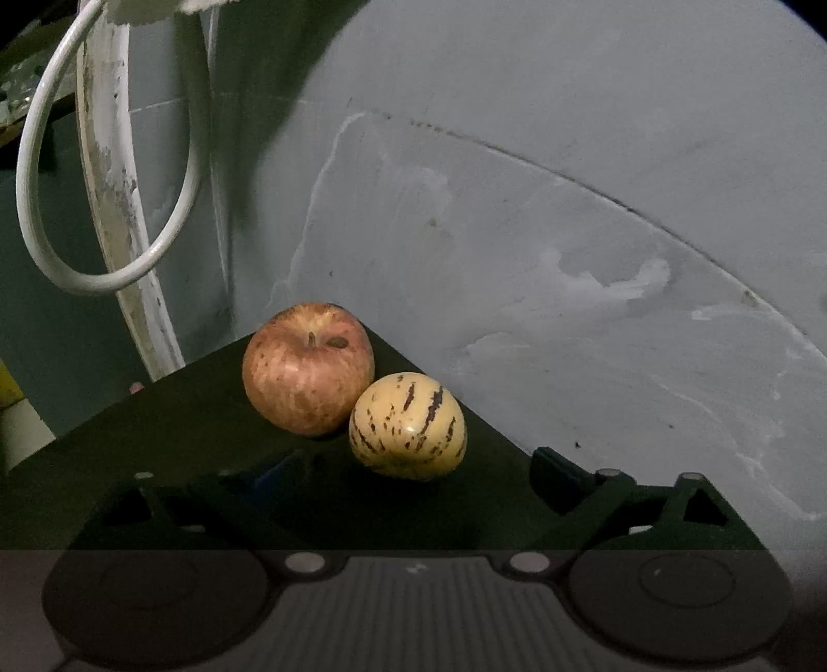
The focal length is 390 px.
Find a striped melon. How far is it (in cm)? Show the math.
Location: (409, 424)
Endpoints: (349, 416), (467, 435)
Apparent size = sqrt((467 - 349)**2 + (435 - 416)**2) = 120 px
True size ~ 5.2 cm
Depth = focal length * true size / apparent size = 390 * 5.2 / 120 = 16.9 cm
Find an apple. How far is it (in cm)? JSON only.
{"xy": [308, 369], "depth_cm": 16.2}
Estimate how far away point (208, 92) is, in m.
0.243
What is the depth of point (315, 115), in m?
0.206
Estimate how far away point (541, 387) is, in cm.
18.6
